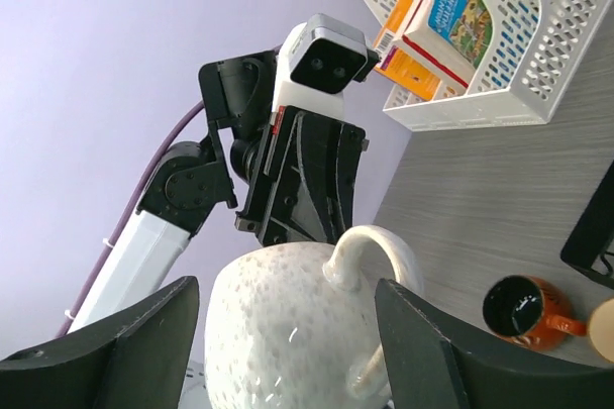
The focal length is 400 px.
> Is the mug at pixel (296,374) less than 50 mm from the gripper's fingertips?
yep
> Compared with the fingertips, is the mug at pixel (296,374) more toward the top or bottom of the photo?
bottom
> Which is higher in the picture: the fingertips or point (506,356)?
the fingertips
